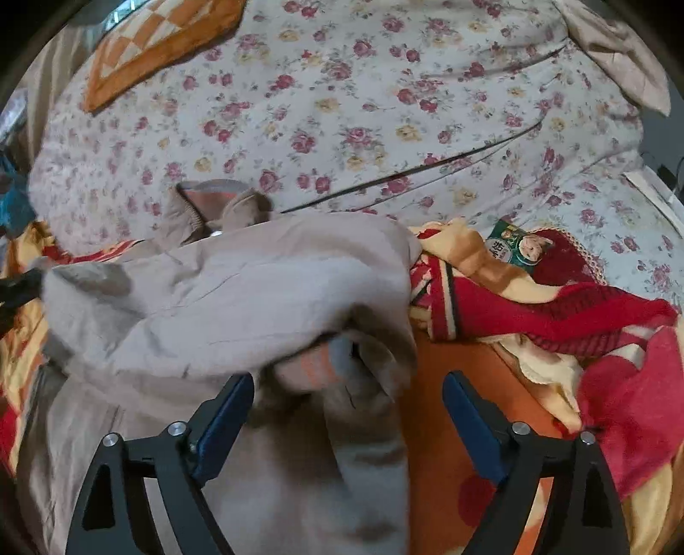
Question: What is the depth value of the spot at pixel (524,362) in metres? Leave out the unit.
Answer: 0.162

Question: Need depth of the spot at pixel (204,419) from the camera. (in metres) Leave out the unit.
Answer: 0.073

Question: What's the camera depth reading for the spot at pixel (251,464) in metres? Leave out the unit.
Answer: 0.121

Question: the depth at the spot at pixel (490,334) in metres? Leave out the unit.
Answer: 0.182

